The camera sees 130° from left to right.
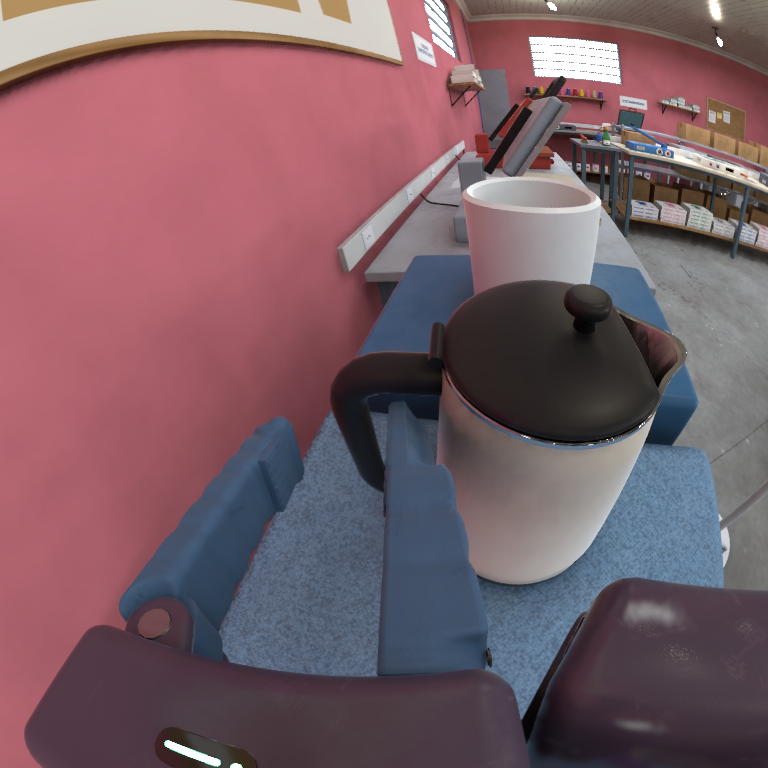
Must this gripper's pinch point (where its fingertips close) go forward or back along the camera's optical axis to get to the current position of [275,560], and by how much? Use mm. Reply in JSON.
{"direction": "forward", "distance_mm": 105}

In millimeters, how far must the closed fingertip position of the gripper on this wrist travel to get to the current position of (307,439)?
606

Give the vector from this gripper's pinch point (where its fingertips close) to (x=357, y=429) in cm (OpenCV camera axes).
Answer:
(-2.1, 0.2, 2.4)

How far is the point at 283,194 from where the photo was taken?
0.575 metres

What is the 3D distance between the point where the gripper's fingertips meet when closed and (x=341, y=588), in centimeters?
18.1

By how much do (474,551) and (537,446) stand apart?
131 mm

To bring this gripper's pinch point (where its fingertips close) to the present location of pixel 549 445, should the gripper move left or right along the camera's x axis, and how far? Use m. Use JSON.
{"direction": "right", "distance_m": 0.060}

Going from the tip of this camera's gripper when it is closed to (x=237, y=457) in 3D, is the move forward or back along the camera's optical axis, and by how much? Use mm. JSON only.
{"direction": "back", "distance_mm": 45}

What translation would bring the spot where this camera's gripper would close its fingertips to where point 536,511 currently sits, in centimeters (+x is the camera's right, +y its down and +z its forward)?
(7.2, 3.7, -4.3)

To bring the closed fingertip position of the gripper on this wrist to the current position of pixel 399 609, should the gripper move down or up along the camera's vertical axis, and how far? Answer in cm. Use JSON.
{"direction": "down", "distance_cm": 2.0}

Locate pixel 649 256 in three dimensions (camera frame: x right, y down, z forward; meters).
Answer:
(2.308, -1.108, 2.153)

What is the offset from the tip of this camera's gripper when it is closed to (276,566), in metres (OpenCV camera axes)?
(-0.112, 0.155, 0.100)

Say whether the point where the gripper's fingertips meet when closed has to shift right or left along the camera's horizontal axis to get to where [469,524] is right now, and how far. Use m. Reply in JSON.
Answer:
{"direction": "right", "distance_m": 0.050}

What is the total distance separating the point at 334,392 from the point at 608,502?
17.2cm

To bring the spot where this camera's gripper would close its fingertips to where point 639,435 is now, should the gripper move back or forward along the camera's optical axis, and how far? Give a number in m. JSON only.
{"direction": "back", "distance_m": 0.073}

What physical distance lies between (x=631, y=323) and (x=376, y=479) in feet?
0.709

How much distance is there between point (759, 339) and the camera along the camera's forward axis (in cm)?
126.5

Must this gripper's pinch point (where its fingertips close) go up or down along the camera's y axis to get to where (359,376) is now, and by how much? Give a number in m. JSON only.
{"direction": "up", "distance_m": 0.031}

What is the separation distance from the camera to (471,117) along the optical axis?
2.832 meters

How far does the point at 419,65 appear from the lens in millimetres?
1203
